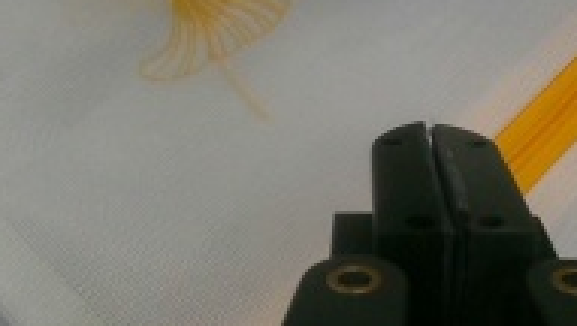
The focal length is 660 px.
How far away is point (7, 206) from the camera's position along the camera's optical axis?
0.135 m

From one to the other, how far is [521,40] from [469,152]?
0.176 ft

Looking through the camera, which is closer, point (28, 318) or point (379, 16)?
point (28, 318)

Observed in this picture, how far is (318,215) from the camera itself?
4.91 inches

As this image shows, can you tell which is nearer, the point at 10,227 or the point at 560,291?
the point at 560,291

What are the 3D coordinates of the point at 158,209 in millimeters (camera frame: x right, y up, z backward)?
(-24, -9, -131)

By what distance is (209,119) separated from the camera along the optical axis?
0.452 ft

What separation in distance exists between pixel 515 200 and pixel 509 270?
0.011 metres

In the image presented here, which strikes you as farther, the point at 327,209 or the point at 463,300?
the point at 327,209

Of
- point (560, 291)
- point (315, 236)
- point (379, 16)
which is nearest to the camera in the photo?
point (560, 291)

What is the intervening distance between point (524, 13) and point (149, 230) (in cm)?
9.3

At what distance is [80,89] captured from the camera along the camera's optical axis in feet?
0.476

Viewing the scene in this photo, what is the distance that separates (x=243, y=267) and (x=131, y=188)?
28 millimetres

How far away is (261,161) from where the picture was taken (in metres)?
0.132

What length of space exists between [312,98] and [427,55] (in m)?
0.027

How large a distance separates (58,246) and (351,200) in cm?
5.6

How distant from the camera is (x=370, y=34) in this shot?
143 mm

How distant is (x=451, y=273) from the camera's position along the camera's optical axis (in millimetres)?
83

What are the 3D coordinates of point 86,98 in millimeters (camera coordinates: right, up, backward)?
(-41, 13, -144)

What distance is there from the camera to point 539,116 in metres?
0.131

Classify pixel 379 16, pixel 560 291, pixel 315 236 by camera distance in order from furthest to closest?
pixel 379 16 → pixel 315 236 → pixel 560 291

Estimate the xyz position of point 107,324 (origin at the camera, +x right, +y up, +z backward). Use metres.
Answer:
(-0.032, -0.029, -0.121)

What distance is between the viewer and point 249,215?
12.7 centimetres
